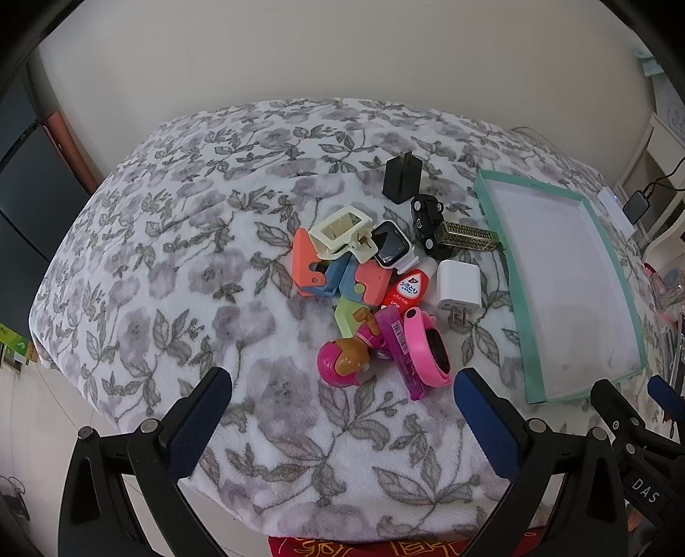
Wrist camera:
**How much more distant than point column 132, row 238 is point column 244, row 142?**
3.4in.

**How much extra distance from the camera does point column 283, row 78 have compared with point column 555, row 259?**
7.9in.

**What distance separates point column 411, row 304 from the camera?**
9.0in.

**Give the depth of point column 129, row 193 relative to the camera.**
14.9in.

**depth from camera for point column 255, row 394**
8.3in.

